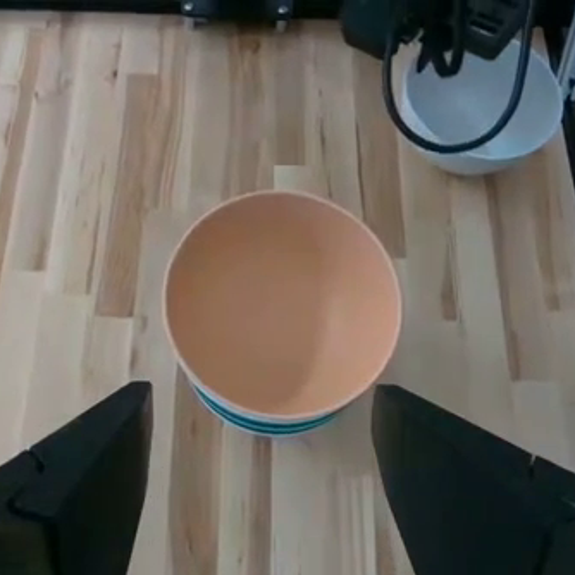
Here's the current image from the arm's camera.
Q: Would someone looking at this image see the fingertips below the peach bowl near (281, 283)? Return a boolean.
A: True
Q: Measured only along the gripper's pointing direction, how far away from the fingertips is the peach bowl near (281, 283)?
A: 27.9 cm
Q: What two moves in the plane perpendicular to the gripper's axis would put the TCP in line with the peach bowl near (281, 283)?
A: Right by 3.0 cm, down by 5.7 cm
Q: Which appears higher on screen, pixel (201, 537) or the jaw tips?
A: The jaw tips
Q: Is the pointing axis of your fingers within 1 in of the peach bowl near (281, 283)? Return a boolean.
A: False
